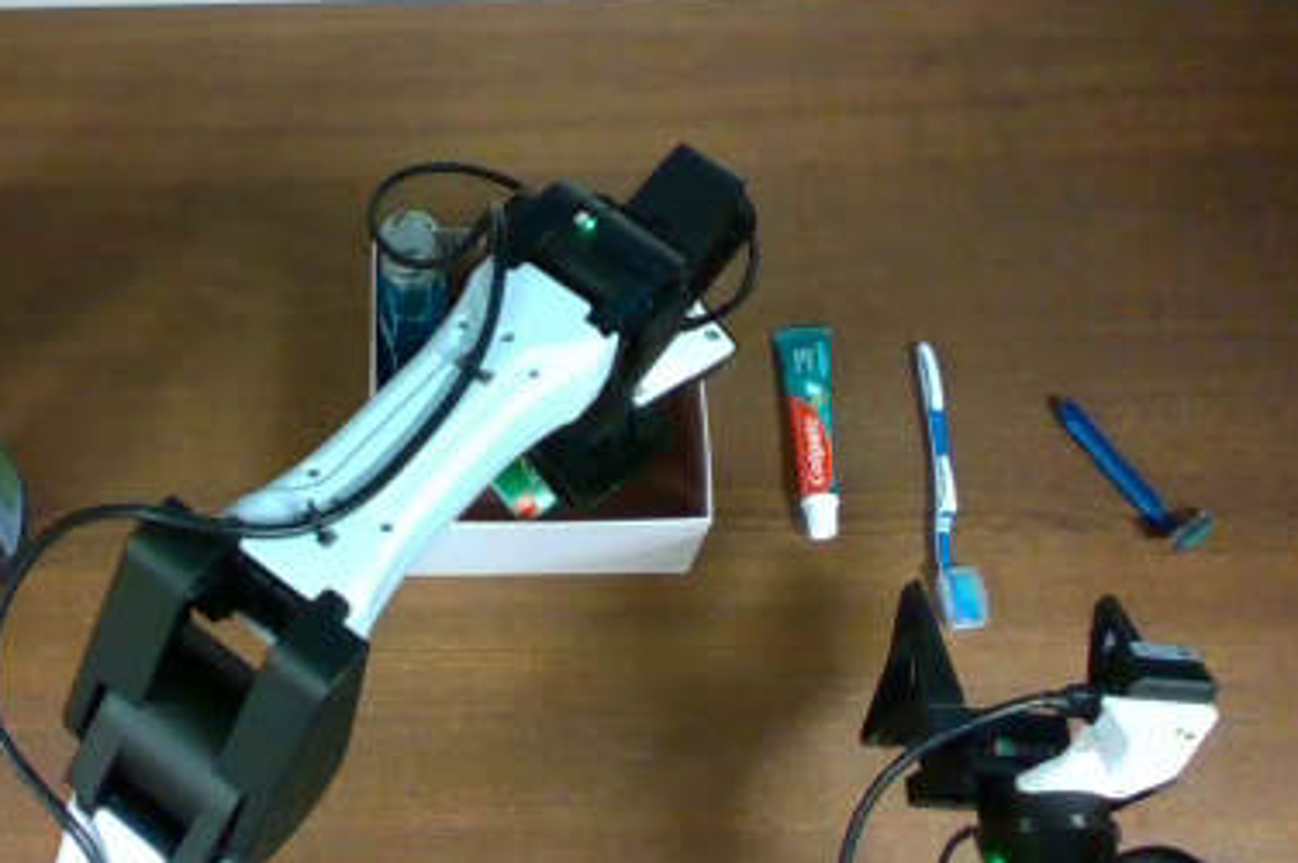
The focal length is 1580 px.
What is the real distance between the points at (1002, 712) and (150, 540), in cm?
39.9
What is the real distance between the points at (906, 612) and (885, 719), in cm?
5.6
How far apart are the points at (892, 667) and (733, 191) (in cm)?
24.2
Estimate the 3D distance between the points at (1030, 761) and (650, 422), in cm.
24.4
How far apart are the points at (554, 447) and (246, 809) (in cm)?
31.1
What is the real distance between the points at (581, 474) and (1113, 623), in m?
0.268
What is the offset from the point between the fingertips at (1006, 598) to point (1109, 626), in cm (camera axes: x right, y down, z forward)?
4.8, 1.3, -0.7
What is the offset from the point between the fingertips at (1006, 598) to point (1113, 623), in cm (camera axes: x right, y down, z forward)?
4.9, 1.1, -0.9
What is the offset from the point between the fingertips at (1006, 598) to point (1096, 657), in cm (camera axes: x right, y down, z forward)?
4.5, 2.9, 0.3
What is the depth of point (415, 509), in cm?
56.1
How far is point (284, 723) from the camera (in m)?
0.529
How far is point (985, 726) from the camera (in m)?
0.699
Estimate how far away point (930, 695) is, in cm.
70.2
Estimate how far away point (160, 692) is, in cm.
57.0
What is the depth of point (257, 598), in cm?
56.1
